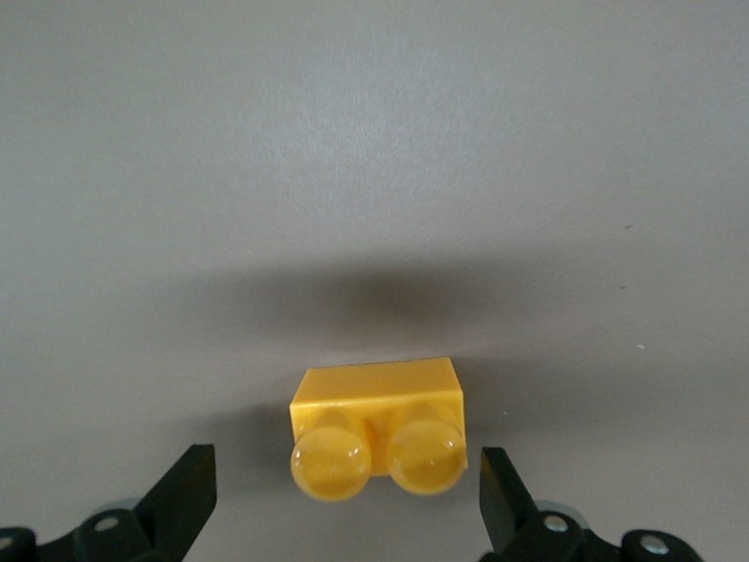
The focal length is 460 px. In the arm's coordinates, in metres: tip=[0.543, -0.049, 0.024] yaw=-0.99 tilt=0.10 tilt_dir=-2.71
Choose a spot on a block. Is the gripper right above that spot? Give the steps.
Block: at (376, 418)
Going straight down, the gripper lands at: (349, 457)
Gap right in the image ≈ 0.010 m
Gap up in the image ≈ 0.013 m
Image right, in the arm's axes = (cos(yaw), sin(yaw)) = (cos(-0.99), sin(-0.99)) = (0.549, -0.836)
Image up, in the arm's axes = (-sin(yaw), cos(yaw)) = (0.836, 0.549)
Move = gap right × image right + gap up × image up = 0.010 × (0.549, -0.836) + 0.013 × (0.836, 0.549) = (0.016, -0.001) m
Target = tip + move = (0.543, -0.049) + (0.016, -0.001) = (0.559, -0.050) m
Distance to move = √(0.016² + (-0.001)²) = 0.016 m
Lined up (within 0.02 m)? 0.016 < 0.02, so yes
